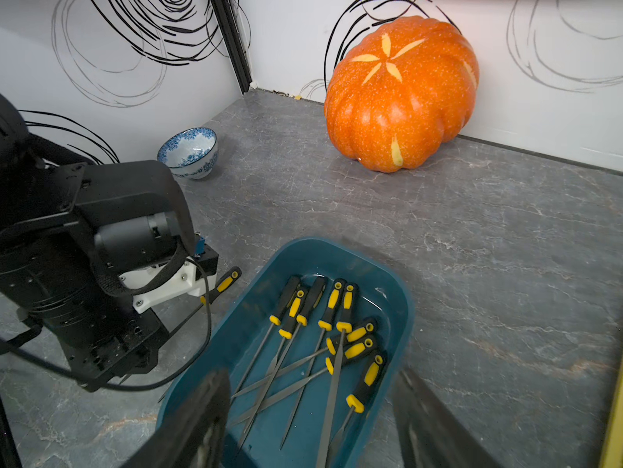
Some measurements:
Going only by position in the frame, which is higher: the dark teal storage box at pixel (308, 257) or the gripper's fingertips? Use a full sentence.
The dark teal storage box at pixel (308, 257) is higher in the frame.

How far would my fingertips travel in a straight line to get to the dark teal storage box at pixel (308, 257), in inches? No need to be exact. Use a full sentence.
From the fingertips, the distance to the dark teal storage box at pixel (308, 257) comes to 10 inches.

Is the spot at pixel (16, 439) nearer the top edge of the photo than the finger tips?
No.

